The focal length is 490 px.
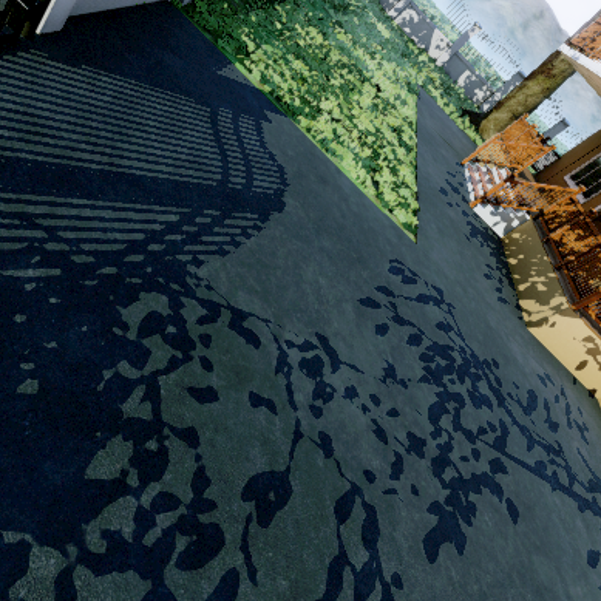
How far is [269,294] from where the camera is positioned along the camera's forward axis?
4498 millimetres

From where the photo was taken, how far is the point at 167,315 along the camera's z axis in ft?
11.4

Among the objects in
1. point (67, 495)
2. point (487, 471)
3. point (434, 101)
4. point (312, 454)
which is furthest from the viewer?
point (434, 101)

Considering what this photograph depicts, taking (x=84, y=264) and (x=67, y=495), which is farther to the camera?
(x=84, y=264)

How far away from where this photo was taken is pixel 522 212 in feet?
39.0

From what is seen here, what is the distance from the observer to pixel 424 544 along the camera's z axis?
13.9ft

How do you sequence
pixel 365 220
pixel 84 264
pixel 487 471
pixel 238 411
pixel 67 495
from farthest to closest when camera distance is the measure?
pixel 365 220 > pixel 487 471 > pixel 238 411 > pixel 84 264 > pixel 67 495

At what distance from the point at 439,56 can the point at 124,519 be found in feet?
85.1

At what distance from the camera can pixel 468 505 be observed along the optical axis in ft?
16.4

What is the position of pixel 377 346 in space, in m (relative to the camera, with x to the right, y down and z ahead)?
(0.77, 0.45, 5.38)

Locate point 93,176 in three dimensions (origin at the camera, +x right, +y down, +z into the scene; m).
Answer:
(-1.63, -0.97, 3.64)

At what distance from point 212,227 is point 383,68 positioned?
1148 cm

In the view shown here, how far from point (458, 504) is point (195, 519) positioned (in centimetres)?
288

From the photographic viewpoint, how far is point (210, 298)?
12.8ft

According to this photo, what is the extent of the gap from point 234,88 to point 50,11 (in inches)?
110

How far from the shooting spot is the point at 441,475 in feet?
16.2

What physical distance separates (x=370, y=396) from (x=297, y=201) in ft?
7.94

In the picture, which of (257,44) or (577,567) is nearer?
(577,567)

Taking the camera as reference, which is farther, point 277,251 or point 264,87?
point 264,87

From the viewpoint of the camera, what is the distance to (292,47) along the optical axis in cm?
909

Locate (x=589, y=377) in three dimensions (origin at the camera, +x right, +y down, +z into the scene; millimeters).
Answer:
(5171, 1324, 9878)

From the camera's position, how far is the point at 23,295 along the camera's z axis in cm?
275

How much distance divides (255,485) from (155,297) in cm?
142
